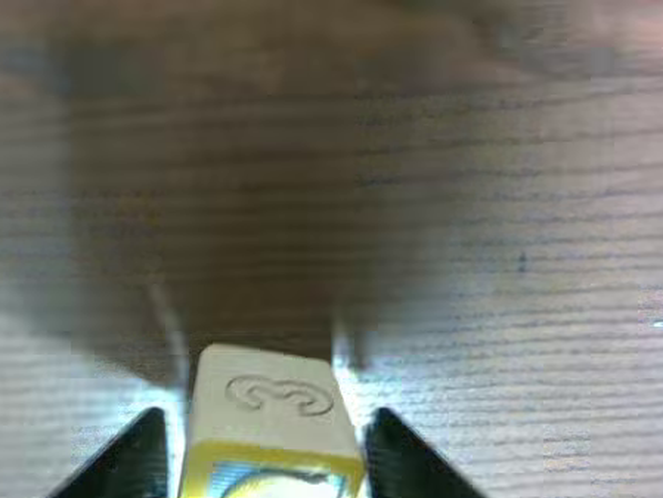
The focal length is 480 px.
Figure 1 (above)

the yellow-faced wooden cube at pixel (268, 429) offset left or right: Right 0.2 cm.
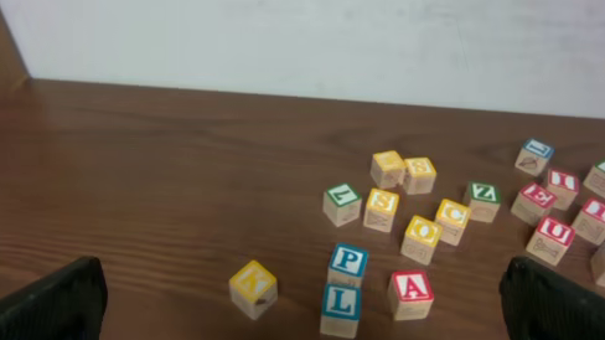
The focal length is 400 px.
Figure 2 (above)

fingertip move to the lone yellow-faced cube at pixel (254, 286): Left 3.8 cm, down 19.0 cm, forward 18.0 cm.
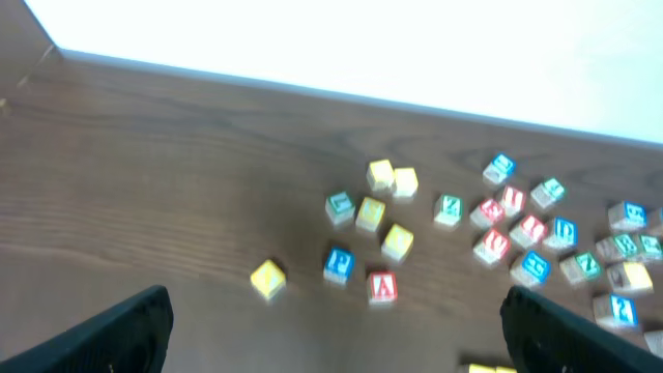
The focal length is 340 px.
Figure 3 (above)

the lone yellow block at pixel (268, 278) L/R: Left.
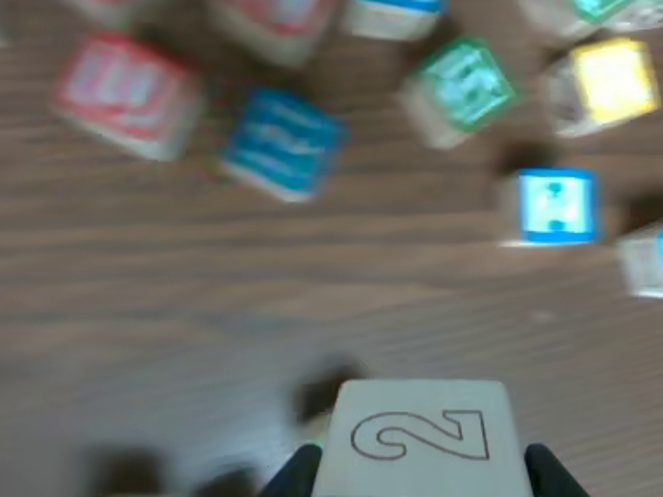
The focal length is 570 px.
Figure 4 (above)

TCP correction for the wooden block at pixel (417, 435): Right 0.2 cm, up 1.3 cm.
